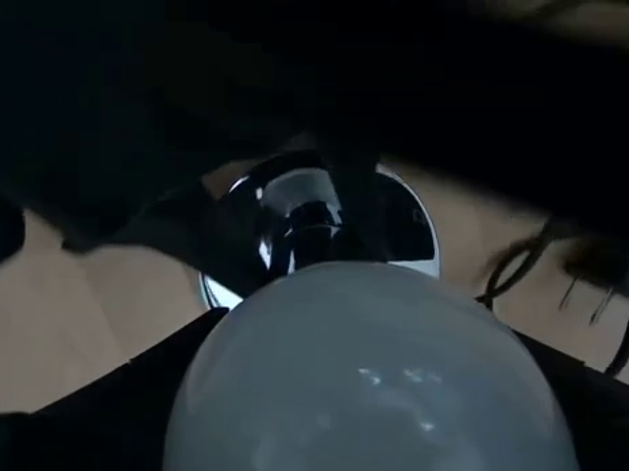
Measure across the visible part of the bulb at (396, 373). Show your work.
True size: about 5.5 cm
Opposite edges: (186, 373), (541, 373)
Size in pixels = 541 - 186 = 355 px
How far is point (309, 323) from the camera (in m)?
0.062
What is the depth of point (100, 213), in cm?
6.6
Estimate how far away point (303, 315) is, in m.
0.063
